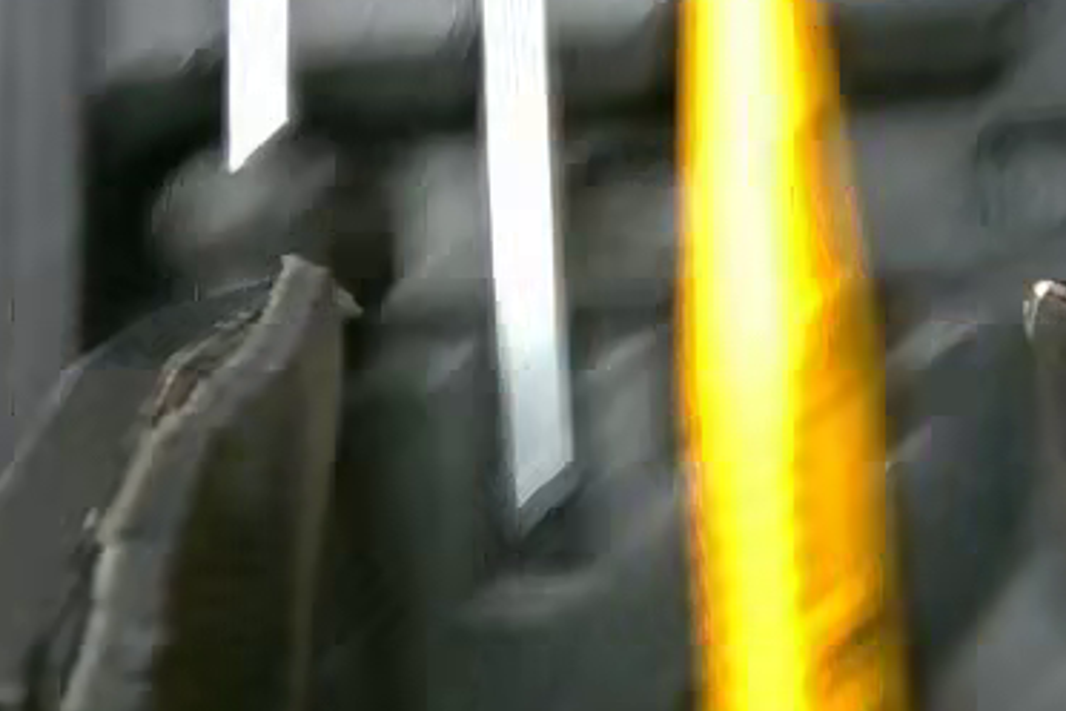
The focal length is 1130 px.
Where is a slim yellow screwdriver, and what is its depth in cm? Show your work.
Location: (780, 408)
Edge pixels: (678, 356), (881, 345)
Apparent size = sqrt((881 - 678)**2 + (356 - 345)**2) = 203 px
Physical size ~ 2.0 cm
Distance = focal length * physical size / apparent size = 1130 * 2.0 / 203 = 11.1 cm
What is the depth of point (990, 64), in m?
0.113
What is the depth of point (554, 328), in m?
0.112
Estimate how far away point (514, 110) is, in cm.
11.7
